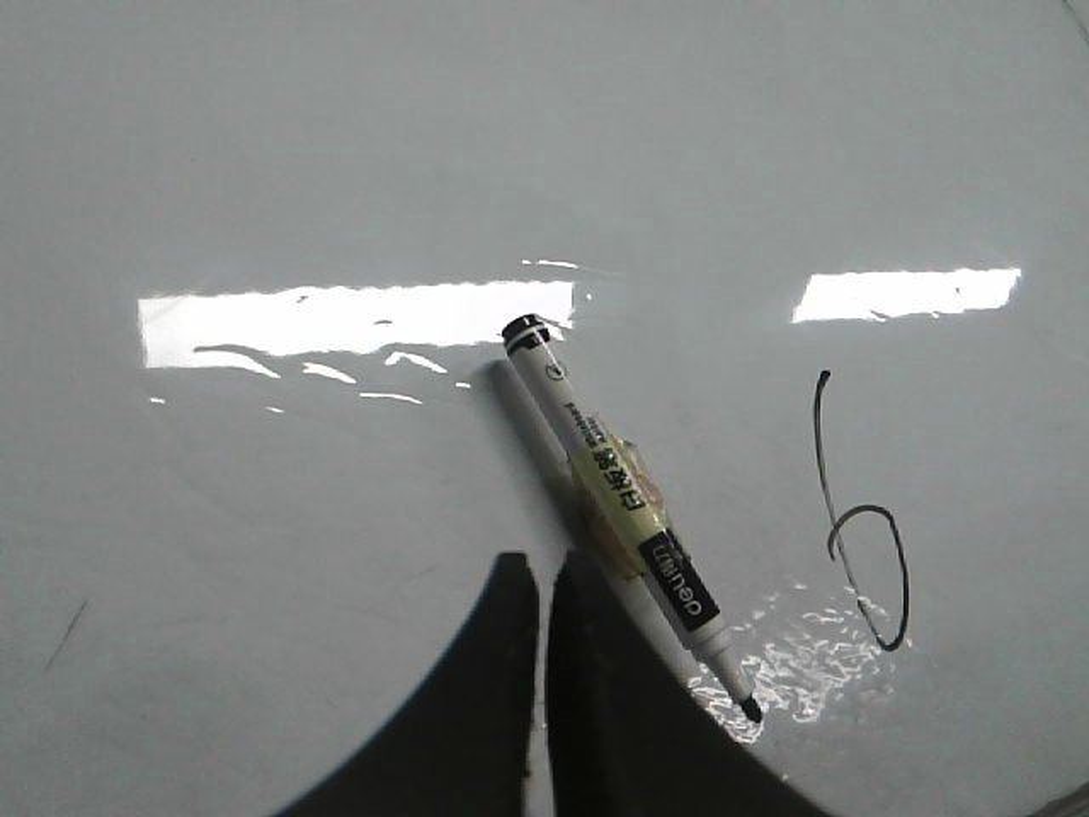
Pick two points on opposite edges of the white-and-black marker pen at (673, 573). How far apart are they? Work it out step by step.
Real span ≈ 14.2 cm
Edges: (514, 322), (762, 713)
Apparent span = √((762 − 514)² + (713 − 322)²) = 463 px
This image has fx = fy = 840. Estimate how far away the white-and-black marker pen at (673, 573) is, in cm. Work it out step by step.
Depth = focal length × real span / apparent span = 840 × 14.2 / 463 = 25.8 cm
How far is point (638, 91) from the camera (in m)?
0.360
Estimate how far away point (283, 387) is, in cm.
25.1
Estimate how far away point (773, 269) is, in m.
0.342
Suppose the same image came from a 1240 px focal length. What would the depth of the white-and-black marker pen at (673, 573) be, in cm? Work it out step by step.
Depth = focal length × real span / apparent span = 1240 × 14.2 / 463 = 38.0 cm
